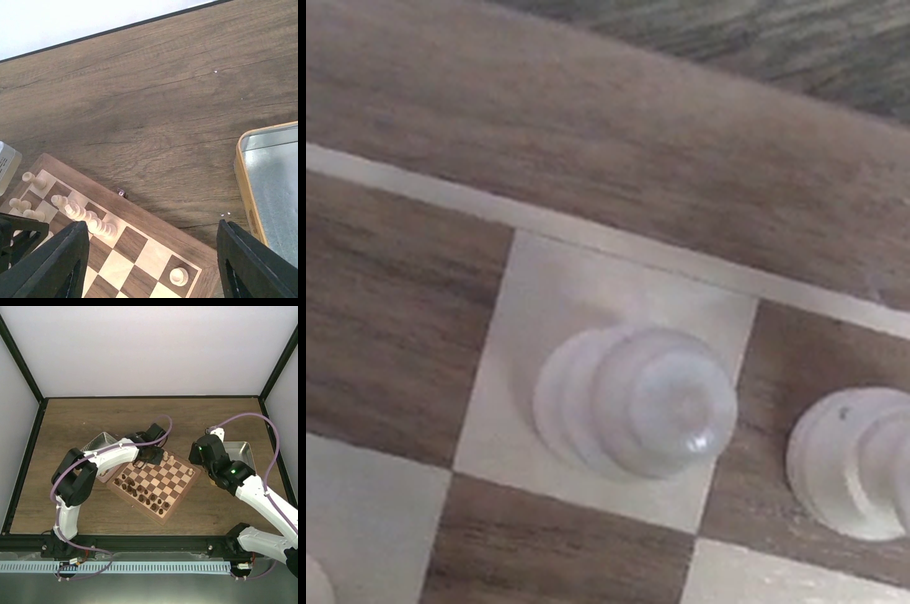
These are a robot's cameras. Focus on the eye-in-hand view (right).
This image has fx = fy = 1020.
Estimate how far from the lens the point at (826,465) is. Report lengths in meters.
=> 0.116 meters.
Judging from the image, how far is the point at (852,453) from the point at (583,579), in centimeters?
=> 3.5 centimeters.
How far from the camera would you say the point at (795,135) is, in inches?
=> 5.0 inches.
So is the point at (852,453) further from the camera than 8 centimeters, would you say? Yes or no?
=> Yes.
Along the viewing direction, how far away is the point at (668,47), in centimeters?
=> 15.3 centimeters.
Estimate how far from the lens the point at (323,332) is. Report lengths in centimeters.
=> 11.7 centimeters.
